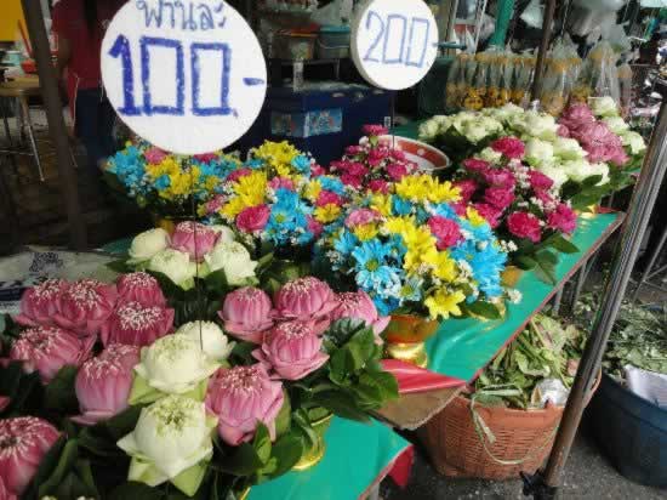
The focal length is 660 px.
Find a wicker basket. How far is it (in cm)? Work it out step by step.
Location: (488, 455)
Edge pixels: (425, 445), (592, 395)
Apparent size = √((592 − 425)² + (445 − 395)²) = 174 px
Actual size ≈ 37.1 cm
Distance = focal length × actual size ÷ apparent size = 660 × 37.1 ÷ 174 = 140.7 cm
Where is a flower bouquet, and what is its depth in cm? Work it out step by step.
Location: (519, 206)
Edge pixels: (478, 158), (556, 282)
Apparent size = √((556 − 478)² + (282 − 158)²) = 146 px
Actual size ≈ 26.1 cm
Distance = focal length × actual size ÷ apparent size = 660 × 26.1 ÷ 146 = 118.0 cm
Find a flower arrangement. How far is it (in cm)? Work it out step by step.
Location: (417, 250)
Edge pixels: (323, 238), (502, 267)
Apparent size = √((502 − 323)² + (267 − 238)²) = 181 px
Actual size ≈ 25.1 cm
Distance = focal length × actual size ÷ apparent size = 660 × 25.1 ÷ 181 = 91.5 cm
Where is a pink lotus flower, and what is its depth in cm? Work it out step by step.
Location: (50, 350)
Edge pixels: (10, 352), (91, 348)
Apparent size = √((91 − 10)² + (352 − 348)²) = 81 px
Actual size ≈ 8.3 cm
Distance = focal length × actual size ÷ apparent size = 660 × 8.3 ÷ 81 = 67.6 cm
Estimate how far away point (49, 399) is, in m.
0.669
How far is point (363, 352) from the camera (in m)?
0.737
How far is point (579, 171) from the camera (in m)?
1.425
